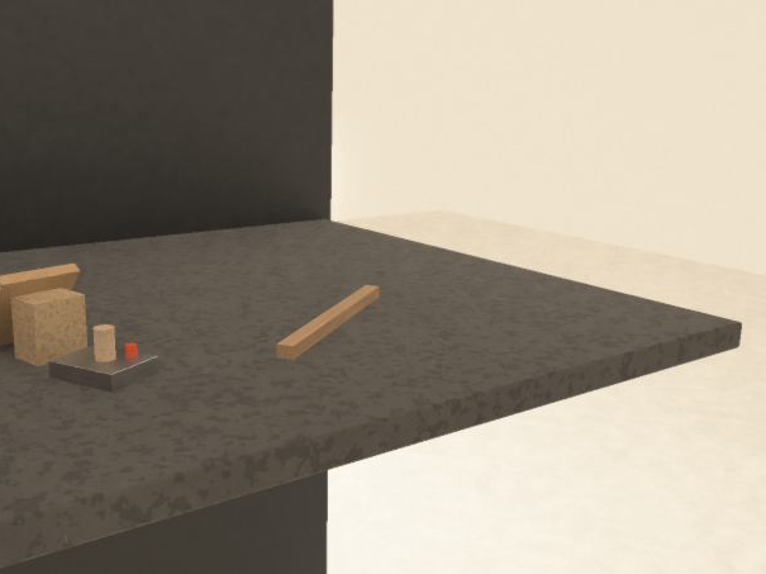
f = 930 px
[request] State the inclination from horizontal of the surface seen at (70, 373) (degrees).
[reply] 89°
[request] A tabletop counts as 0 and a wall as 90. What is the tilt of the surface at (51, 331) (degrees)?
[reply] 90°
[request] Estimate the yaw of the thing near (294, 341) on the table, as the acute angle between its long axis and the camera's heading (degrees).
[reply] 17°
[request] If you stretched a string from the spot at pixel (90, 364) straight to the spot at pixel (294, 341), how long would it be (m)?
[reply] 0.185 meters
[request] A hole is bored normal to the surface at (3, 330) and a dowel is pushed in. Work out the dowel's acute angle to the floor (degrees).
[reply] 36°
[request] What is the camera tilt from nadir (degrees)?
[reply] 76°
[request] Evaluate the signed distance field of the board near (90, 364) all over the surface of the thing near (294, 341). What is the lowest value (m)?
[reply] 0.110 meters
